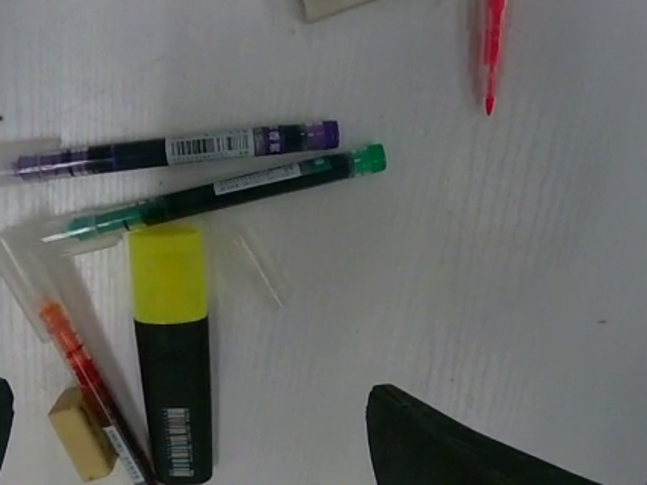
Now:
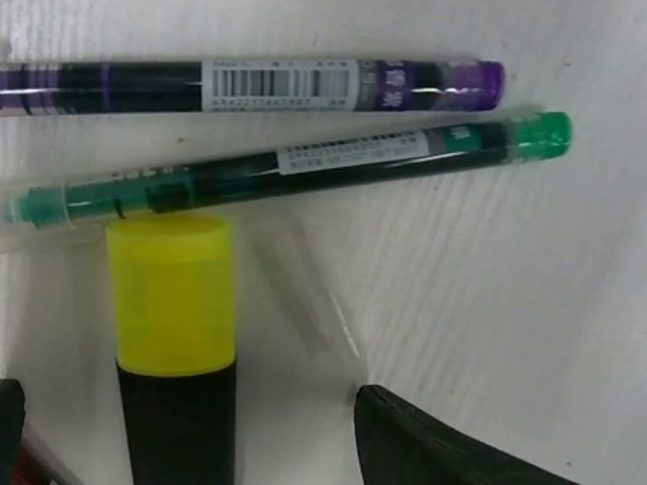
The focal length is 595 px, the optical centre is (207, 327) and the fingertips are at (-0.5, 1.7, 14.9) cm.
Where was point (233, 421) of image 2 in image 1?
[208, 353]
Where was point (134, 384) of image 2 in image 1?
[144, 331]
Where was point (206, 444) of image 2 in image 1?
[189, 370]
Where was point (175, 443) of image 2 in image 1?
[169, 370]
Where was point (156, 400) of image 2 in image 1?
[158, 341]
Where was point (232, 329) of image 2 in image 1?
[205, 293]
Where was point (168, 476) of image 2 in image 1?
[165, 394]
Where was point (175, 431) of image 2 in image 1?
[169, 361]
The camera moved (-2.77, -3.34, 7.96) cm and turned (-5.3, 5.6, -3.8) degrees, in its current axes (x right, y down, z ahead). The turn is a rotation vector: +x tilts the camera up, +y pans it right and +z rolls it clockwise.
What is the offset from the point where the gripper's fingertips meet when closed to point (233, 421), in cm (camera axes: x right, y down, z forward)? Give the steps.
Match in image 1: (208, 353)
Lens distortion: small
Without the rotation = (208, 353) rotated by (5.3, -5.6, 3.8) degrees = (150, 296)
Shift in y = 296 - 421 = -125 px
Pixels from centre = 296 - 327 = -31 px
Depth = (focal length × move down - pixels from centre × move ahead) / shift = (595 × (-3.34) - (-31) × 7.96) / (-125) = (-1987.3 - (-246.76)) / (-125) = -1740.54 / (-125) = 13.9 cm
Right of the camera = (x - centre x) × depth / focal length = (233 - 207) × 13.9 / 595 = 0.6 cm
Down from the camera = (y - centre y) × depth / focal length = (421 - 327) × 13.9 / 595 = 2.2 cm
Offset = (right, down, depth) - fingertips = (0.6, 2.2, 13.9) - (-0.5, 1.7, 14.9) = (1.1, 0.5, -1.0) cm
Between the fingers? yes
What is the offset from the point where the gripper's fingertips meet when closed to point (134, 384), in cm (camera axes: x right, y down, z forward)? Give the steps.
Match in image 1: (144, 331)
Lens distortion: small
Without the rotation = (144, 331) rotated by (5.3, -5.6, 3.8) degrees = (86, 269)
Shift in y = 269 - 384 = -115 px
Pixels from centre = 269 - 327 = -58 px
Depth = (focal length × move down - pixels from centre × move ahead) / shift = (595 × (-3.34) - (-58) × 7.96) / (-115) = (-1987.3 - (-461.68)) / (-115) = -1525.62 / (-115) = 13.3 cm
Right of the camera = (x - centre x) × depth / focal length = (134 - 207) × 13.3 / 595 = -1.6 cm
Down from the camera = (y - centre y) × depth / focal length = (384 - 327) × 13.3 / 595 = 1.3 cm
Offset = (right, down, depth) - fingertips = (-1.6, 1.3, 13.3) - (-0.5, 1.7, 14.9) = (-1.1, -0.4, -1.6) cm
Between the fingers? maybe
